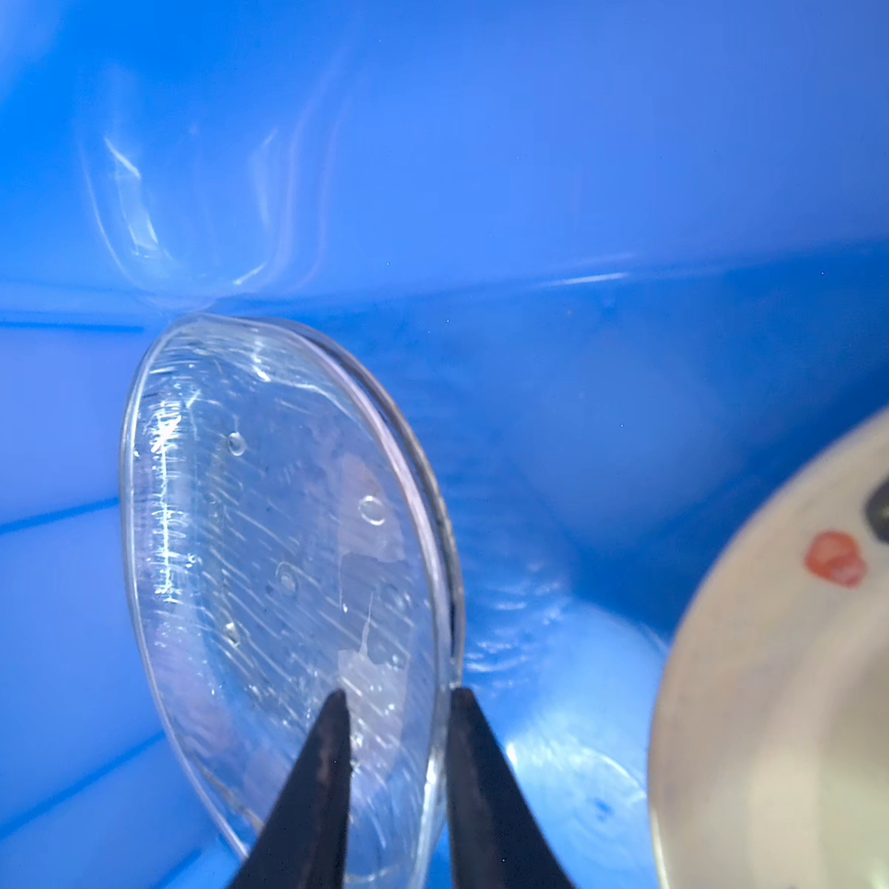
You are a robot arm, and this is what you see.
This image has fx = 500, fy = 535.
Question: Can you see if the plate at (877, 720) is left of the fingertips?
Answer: no

